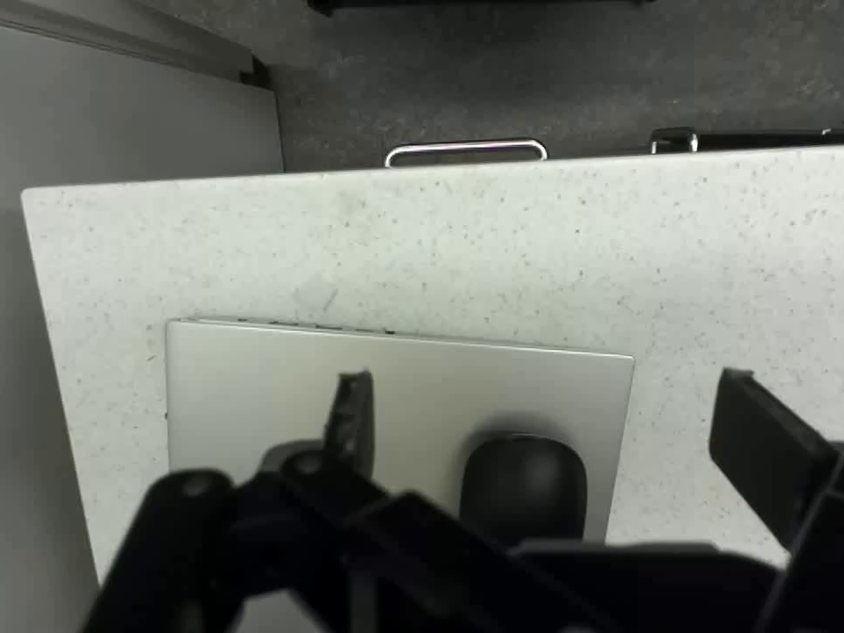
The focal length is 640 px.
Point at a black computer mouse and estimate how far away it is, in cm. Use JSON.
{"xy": [525, 487], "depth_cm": 31.1}
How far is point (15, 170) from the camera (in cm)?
57.6
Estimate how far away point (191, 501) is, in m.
0.104
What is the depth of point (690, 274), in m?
0.322
